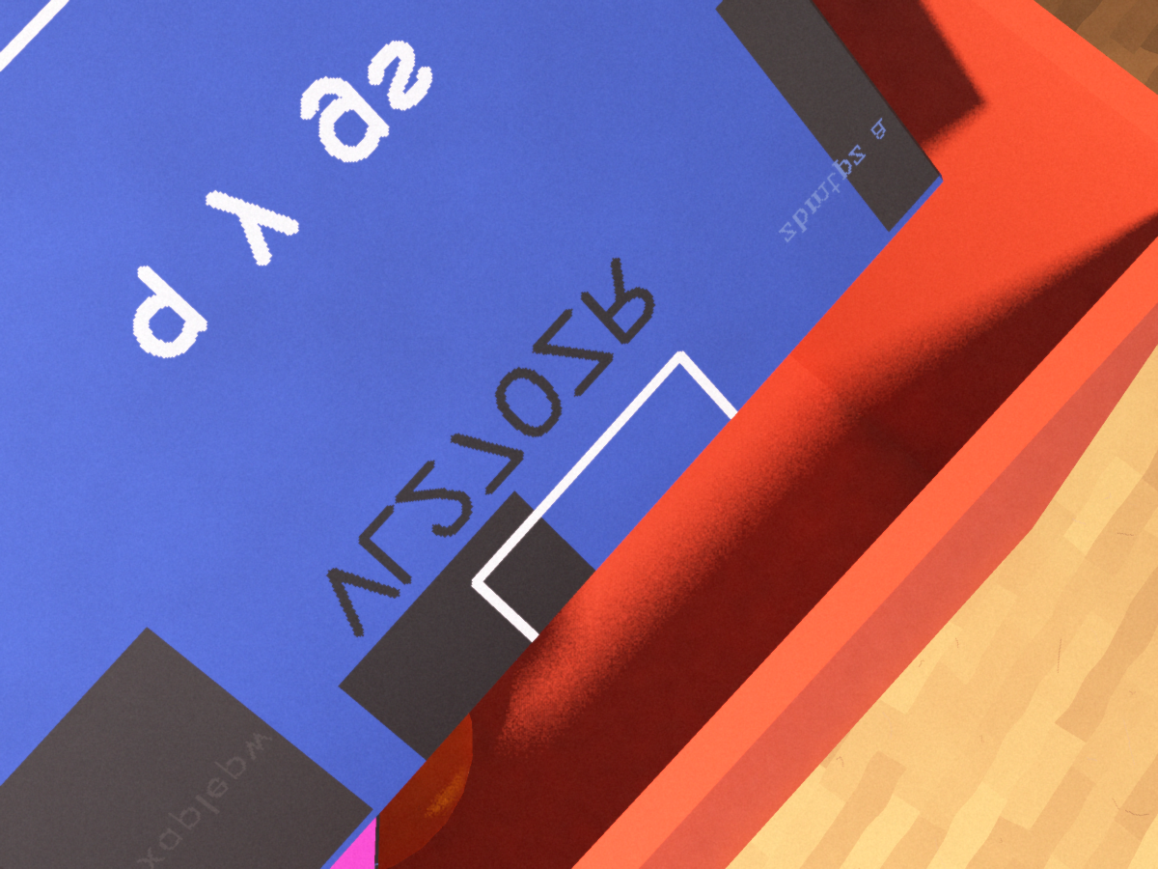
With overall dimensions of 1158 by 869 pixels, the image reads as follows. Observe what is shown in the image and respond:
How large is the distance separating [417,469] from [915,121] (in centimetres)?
16.6

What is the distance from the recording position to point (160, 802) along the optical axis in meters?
0.363

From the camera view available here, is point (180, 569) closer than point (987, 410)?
Yes

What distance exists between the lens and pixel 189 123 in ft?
1.085

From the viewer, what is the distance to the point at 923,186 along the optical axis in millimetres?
399

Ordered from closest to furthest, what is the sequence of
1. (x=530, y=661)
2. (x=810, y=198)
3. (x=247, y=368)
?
(x=247, y=368), (x=810, y=198), (x=530, y=661)

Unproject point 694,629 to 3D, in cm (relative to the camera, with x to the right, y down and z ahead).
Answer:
(3.3, 5.5, 60.0)

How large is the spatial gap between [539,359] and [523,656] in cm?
23.8

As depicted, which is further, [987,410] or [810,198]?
[987,410]

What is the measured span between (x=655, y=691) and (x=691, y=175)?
0.248 m

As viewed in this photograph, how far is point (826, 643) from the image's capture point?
0.376 metres

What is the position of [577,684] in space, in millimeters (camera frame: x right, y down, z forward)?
(0, 70, 594)

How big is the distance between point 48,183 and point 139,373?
34mm

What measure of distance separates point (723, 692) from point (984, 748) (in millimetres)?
74

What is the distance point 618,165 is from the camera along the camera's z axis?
0.368 meters

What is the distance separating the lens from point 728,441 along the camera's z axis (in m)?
0.620

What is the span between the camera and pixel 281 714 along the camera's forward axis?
0.369 m

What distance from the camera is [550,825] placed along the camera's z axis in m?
0.581

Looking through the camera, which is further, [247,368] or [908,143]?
[908,143]

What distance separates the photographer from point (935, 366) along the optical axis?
0.560 m

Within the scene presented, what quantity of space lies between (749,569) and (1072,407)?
0.203 metres

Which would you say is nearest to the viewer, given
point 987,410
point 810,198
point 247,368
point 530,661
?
point 247,368

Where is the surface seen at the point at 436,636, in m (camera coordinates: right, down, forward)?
(-0.025, 0.036, 0.379)
